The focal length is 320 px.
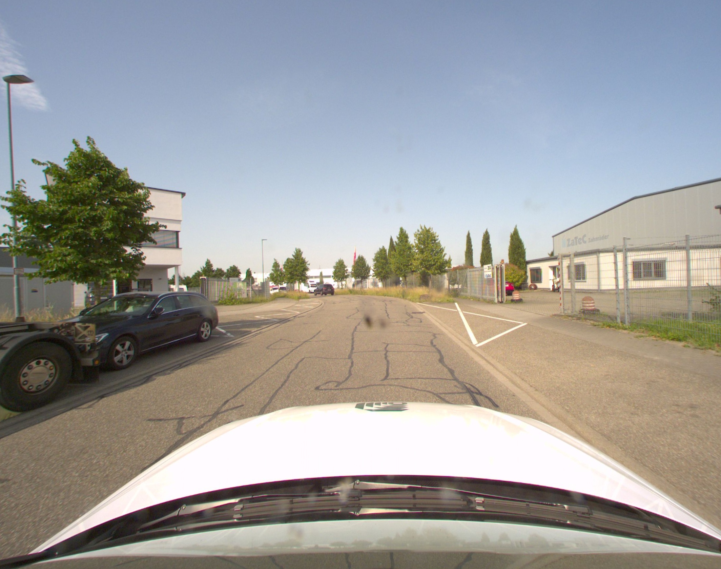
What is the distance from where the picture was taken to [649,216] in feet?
100

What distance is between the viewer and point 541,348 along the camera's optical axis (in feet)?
20.6

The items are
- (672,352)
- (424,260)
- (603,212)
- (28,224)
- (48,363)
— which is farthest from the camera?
(603,212)

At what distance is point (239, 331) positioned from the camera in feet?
36.5

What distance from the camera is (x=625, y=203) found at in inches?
1328

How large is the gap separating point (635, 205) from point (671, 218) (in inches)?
185

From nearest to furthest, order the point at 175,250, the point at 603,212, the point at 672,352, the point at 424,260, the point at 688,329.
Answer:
the point at 672,352 → the point at 688,329 → the point at 424,260 → the point at 175,250 → the point at 603,212

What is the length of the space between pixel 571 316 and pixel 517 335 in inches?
150

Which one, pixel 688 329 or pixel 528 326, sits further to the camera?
pixel 528 326

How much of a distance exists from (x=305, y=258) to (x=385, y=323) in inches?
1095

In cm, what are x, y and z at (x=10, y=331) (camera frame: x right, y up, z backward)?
(-490, -65, -475)

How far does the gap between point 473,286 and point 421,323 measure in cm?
1140

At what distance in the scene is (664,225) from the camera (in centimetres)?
2900

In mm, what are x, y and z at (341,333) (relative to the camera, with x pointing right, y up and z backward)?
(-542, -1459, -9557)

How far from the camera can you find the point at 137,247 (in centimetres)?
1017

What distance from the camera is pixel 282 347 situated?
8.05 metres

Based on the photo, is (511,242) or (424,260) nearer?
(424,260)

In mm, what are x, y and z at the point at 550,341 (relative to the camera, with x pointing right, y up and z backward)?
(4210, -1251, -6800)

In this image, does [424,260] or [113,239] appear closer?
[113,239]

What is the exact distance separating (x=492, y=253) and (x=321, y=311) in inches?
1169

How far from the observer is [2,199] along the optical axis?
8.08 meters

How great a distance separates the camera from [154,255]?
1122 inches

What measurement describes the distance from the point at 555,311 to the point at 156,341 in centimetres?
1302
